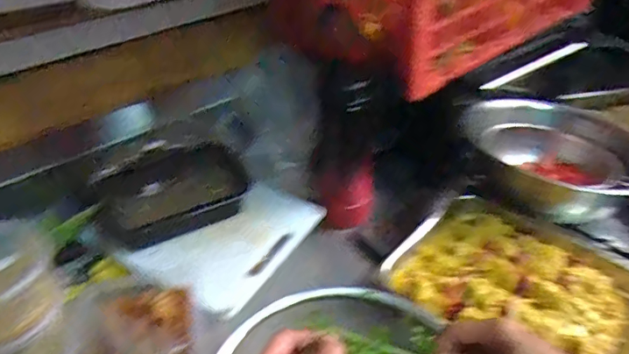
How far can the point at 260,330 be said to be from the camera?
1.743ft

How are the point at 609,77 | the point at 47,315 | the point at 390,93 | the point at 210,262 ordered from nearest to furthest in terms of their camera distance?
1. the point at 47,315
2. the point at 210,262
3. the point at 390,93
4. the point at 609,77

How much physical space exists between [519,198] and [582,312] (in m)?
0.225

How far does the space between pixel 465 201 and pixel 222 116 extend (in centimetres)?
37.5

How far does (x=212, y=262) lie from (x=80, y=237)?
0.626ft

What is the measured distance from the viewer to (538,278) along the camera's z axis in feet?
1.930

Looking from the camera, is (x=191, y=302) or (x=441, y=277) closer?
(x=191, y=302)

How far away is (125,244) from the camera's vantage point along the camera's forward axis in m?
0.624

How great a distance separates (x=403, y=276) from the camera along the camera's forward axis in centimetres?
61.3

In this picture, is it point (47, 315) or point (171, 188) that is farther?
point (171, 188)

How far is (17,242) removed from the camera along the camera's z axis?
19.02 inches

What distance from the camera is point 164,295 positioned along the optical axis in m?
0.547

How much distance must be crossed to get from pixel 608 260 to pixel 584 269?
0.042m

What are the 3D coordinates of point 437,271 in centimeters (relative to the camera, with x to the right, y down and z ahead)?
(15.7, 12.0, 61.9)

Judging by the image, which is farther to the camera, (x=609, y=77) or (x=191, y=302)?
(x=609, y=77)

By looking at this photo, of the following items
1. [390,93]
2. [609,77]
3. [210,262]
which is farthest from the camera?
[609,77]

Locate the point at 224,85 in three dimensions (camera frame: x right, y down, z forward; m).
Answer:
(-0.131, -0.133, 0.706)

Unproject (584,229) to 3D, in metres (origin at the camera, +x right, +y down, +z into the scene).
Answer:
(0.386, 0.074, 0.693)

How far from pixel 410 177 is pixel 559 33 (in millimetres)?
362

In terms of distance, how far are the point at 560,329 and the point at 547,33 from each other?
53.6cm

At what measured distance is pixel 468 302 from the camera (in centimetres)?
55.9

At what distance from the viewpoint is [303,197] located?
2.344 ft

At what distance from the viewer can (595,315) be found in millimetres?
546
